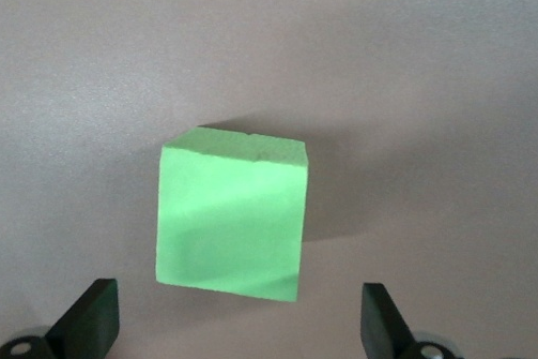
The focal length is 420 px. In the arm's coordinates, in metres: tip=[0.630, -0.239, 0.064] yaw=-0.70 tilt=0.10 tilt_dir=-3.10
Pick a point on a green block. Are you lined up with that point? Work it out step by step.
Green block: pixel (231, 226)
Going straight down, the gripper lands at: (243, 291)
Offset right in the image ≈ -0.004 m
Offset up in the image ≈ 0.028 m
Image right, in the arm's axes = (cos(yaw), sin(yaw)) = (cos(-0.70), sin(-0.70)) = (0.765, -0.644)
Image up, in the arm's axes = (-sin(yaw), cos(yaw)) = (0.644, 0.765)
Move = offset right × image right + offset up × image up = -0.004 × (0.765, -0.644) + 0.028 × (0.644, 0.765) = (0.015, 0.024) m
Goal = tip + move = (0.630, -0.239) + (0.015, 0.024) = (0.645, -0.215) m
Length of the move = √(0.015² + 0.024²) = 0.028 m
Lined up (within 0.02 m)? 0.028 ≥ 0.02, so no
